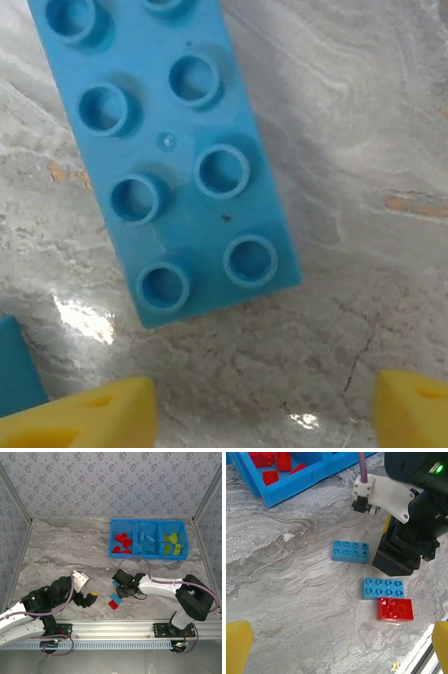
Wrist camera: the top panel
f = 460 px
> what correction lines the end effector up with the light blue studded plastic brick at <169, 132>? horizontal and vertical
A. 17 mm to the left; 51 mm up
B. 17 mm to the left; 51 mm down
A
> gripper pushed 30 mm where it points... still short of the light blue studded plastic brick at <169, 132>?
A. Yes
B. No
B
